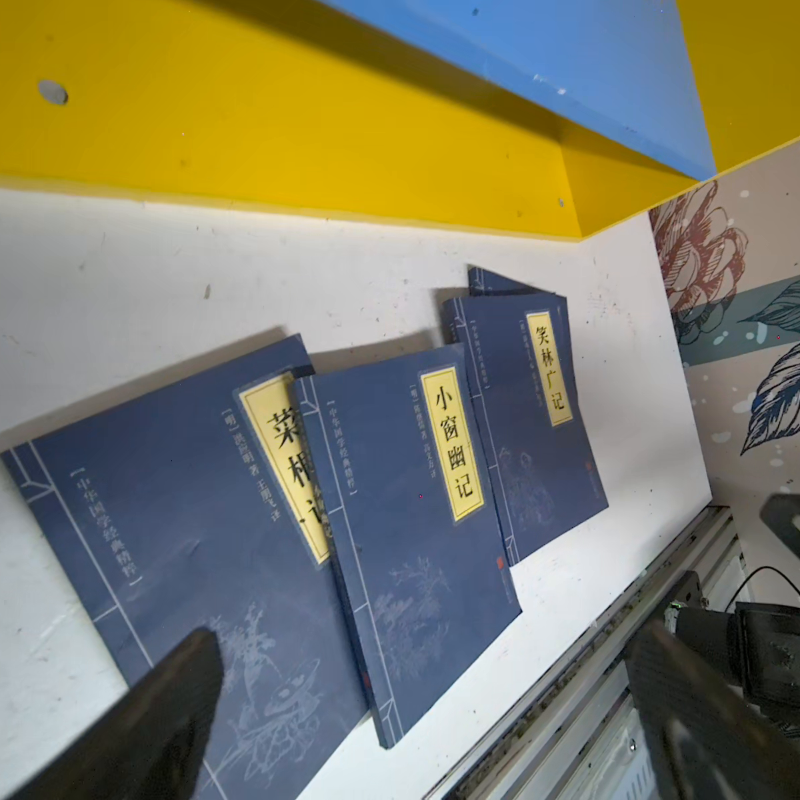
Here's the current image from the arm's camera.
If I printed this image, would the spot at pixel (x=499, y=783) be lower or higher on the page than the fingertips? lower
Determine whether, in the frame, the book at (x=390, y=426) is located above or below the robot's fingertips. above
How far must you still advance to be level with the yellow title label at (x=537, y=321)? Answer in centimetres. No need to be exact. 31 centimetres
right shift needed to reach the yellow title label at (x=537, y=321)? yes
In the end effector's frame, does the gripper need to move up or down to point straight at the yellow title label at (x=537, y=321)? down
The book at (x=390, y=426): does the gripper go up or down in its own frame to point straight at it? down
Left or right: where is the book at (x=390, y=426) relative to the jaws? left
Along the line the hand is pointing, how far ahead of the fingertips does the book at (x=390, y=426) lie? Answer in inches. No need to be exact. 7 inches
